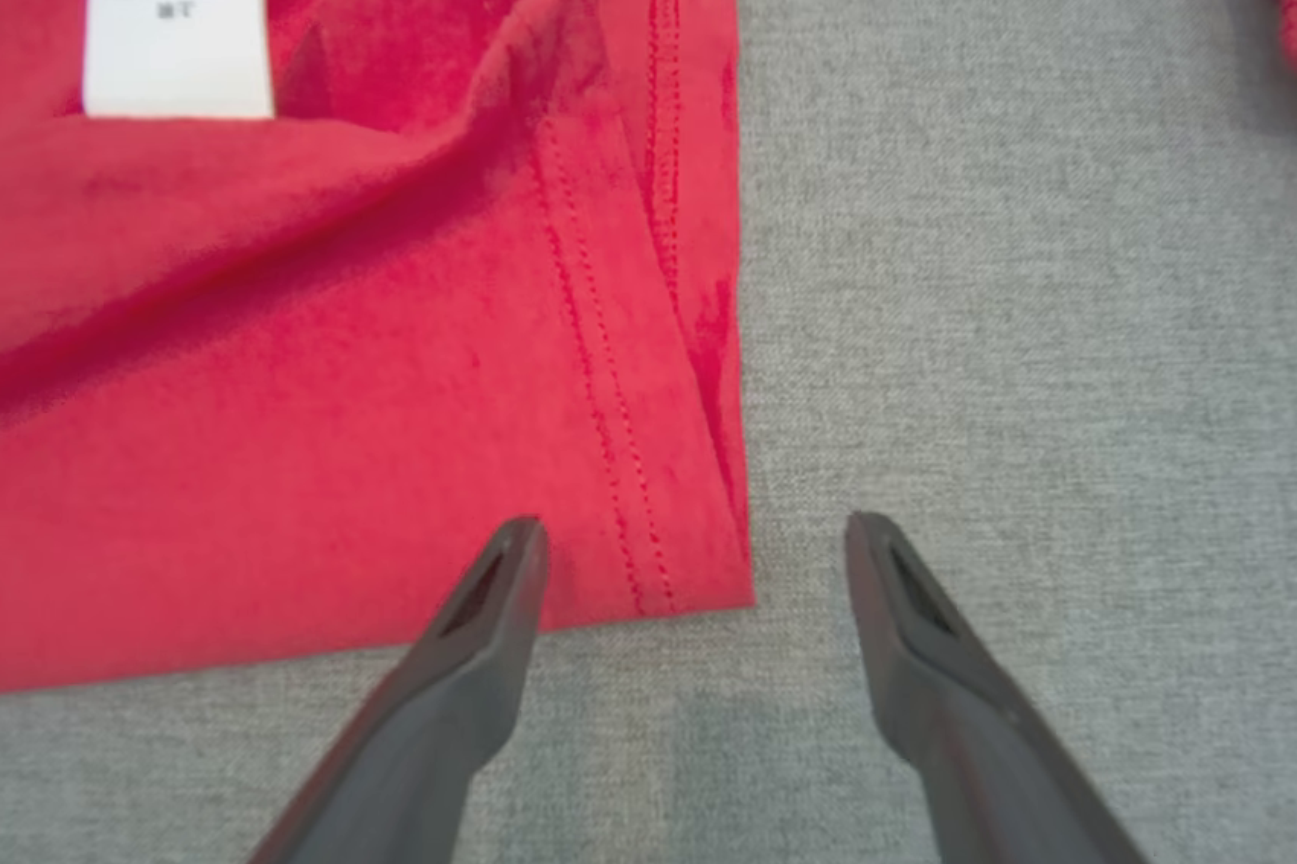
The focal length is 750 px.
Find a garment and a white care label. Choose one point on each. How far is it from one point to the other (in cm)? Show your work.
Garment: pixel (148, 377), depth ≈ 13.1 cm
White care label: pixel (174, 19), depth ≈ 11.0 cm
Gap in the image plane ≈ 5.4 cm
Depth gap = 13.1 − 11.0 = 2.1 cm
Total distance = √(gap in the image plane² + depth gap²) = √(5.4² + 2.1²) = 5.8 cm
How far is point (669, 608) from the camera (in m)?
0.125
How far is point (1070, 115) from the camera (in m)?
0.148
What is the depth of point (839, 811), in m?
0.124
